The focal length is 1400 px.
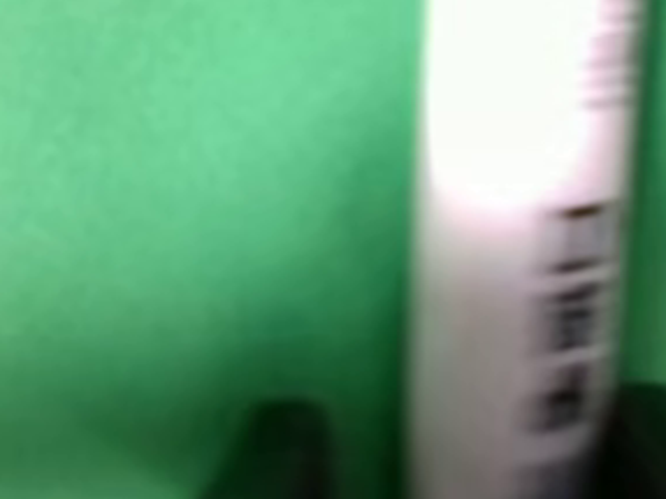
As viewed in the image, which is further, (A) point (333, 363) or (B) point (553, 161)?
(A) point (333, 363)

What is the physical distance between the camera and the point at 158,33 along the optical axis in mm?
108

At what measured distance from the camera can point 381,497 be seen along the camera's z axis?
0.406 ft

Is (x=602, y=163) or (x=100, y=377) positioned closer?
(x=602, y=163)

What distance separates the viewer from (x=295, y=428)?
0.115 metres

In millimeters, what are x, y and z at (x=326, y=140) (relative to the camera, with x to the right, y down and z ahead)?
(-1, -9, 111)

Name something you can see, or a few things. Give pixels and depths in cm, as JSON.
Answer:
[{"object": "pen", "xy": [548, 175], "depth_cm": 9.5}]

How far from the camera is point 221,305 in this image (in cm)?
11.7

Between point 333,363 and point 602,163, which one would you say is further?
point 333,363

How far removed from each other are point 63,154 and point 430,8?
0.033 metres

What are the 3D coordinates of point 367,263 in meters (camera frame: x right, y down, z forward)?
(0.003, 0.001, 0.115)

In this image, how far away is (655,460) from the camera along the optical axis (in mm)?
106

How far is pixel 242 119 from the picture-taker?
0.111m

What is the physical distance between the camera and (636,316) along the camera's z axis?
0.383 feet

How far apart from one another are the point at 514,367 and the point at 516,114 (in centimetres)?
1.9

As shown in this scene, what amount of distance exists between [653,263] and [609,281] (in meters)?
0.014

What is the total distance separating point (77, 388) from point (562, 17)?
53 mm

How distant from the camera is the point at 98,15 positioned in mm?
108
